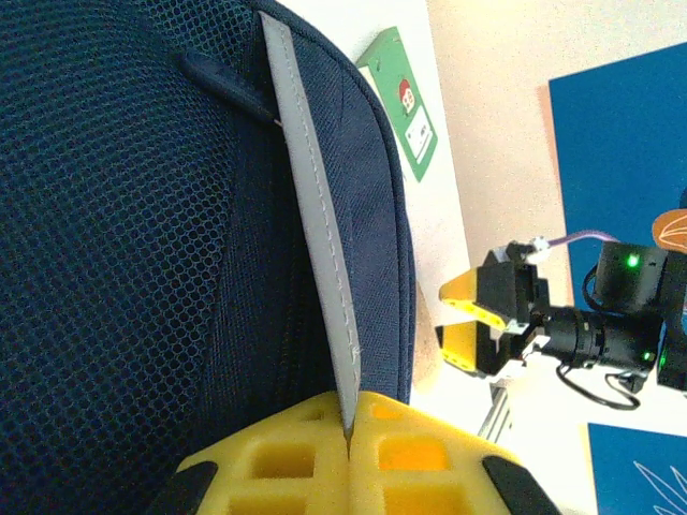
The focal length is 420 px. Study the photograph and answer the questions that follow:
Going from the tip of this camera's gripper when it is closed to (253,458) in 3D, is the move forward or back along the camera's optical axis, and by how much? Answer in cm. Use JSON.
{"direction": "back", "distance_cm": 2.6}

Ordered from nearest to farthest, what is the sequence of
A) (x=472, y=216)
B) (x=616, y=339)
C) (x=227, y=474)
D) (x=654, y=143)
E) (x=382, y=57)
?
(x=227, y=474), (x=616, y=339), (x=382, y=57), (x=654, y=143), (x=472, y=216)

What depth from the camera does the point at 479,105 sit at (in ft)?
2.069

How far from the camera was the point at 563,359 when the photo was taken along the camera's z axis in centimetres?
38.9

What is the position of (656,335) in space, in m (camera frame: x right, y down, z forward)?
(0.281, 0.072, 0.377)

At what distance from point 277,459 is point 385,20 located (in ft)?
1.628

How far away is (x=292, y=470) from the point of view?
0.073 meters

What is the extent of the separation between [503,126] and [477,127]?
0.040m

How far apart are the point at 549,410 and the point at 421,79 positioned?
58.4 centimetres

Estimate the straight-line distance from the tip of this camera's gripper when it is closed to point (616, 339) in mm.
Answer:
376

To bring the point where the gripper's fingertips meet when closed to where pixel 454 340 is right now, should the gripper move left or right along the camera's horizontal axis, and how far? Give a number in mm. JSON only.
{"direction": "right", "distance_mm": 118}

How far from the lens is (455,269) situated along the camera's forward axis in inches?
23.18

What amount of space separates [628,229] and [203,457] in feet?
2.164

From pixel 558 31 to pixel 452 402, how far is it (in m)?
0.509

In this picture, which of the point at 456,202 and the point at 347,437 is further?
the point at 456,202

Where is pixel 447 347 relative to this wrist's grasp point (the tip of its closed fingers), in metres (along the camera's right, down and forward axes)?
(0.109, 0.064, 0.360)

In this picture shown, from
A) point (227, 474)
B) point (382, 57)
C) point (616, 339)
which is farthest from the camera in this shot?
point (382, 57)

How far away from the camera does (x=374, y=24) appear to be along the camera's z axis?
17.48 inches

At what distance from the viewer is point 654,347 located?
373mm

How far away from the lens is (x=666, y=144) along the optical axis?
1.722 feet

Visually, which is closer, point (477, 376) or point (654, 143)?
point (477, 376)

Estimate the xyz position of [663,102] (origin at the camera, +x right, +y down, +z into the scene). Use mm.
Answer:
(393, -188, 514)

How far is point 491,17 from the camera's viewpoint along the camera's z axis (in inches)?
23.08

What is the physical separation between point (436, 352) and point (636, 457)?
0.430 metres

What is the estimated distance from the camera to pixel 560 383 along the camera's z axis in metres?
0.696

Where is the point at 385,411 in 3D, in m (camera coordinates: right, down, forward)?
(0.008, 0.030, 0.081)

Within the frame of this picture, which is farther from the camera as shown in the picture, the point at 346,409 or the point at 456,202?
the point at 456,202
